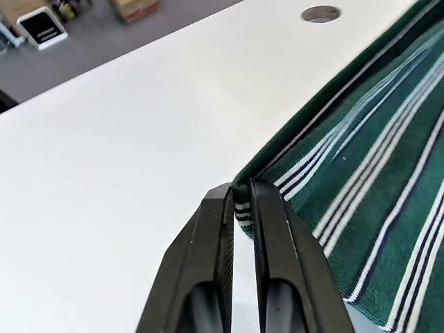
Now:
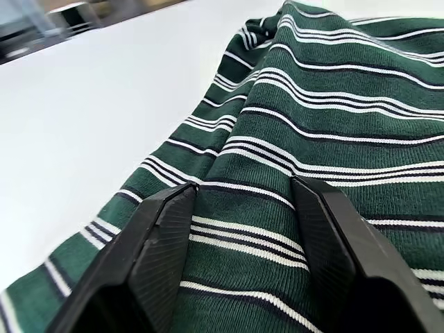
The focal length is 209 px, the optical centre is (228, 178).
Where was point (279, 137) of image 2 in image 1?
moved
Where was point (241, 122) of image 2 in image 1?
moved
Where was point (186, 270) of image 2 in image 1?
moved
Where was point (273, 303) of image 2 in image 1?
out of view
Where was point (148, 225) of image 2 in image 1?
on the gripper
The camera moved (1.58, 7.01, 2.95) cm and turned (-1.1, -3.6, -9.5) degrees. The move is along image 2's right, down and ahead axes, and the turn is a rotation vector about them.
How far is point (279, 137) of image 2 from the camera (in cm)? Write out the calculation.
In image 1: it moved, so can't triangulate
Depth by eye ≈ 10.3 cm
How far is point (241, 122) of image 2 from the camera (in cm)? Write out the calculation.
In image 1: it moved, so can't triangulate
Depth by eye ≈ 10.5 cm
